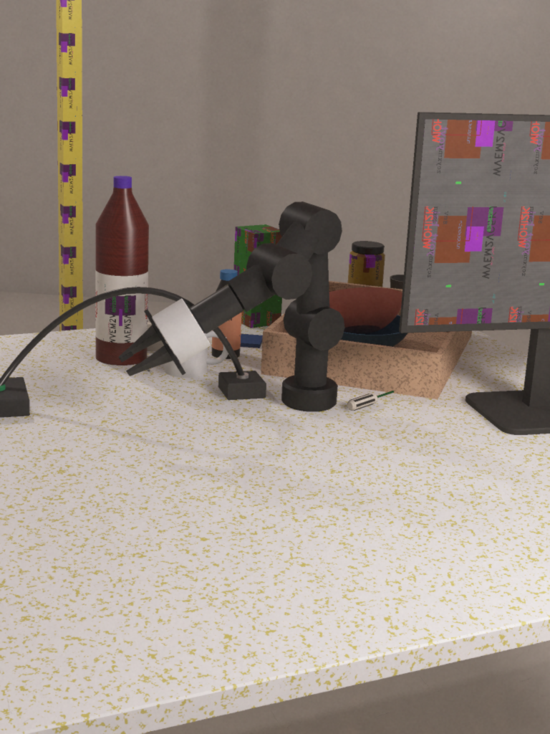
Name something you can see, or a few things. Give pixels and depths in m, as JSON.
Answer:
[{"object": "screwdriver", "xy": [364, 401], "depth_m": 1.793}]

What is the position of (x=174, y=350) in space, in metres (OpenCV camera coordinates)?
(-0.139, -0.023, 1.593)

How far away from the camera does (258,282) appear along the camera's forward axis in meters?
1.61

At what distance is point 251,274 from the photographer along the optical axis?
1613 millimetres

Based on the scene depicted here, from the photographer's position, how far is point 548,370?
5.910 ft

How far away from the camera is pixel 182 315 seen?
1592 millimetres

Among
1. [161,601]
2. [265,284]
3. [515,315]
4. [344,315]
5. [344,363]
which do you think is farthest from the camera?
[344,315]

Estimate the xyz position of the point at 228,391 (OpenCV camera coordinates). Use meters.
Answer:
(-0.072, 0.038, 1.798)

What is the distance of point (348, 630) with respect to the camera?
3.827 ft

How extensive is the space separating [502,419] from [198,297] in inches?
131.94

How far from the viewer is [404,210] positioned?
4828mm

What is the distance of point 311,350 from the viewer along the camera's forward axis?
1.76m

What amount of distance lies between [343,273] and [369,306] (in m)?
2.94

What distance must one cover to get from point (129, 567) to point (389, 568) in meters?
0.29

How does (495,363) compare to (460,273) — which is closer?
(460,273)

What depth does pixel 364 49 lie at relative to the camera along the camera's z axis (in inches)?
182.79

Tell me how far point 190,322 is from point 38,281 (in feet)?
11.78
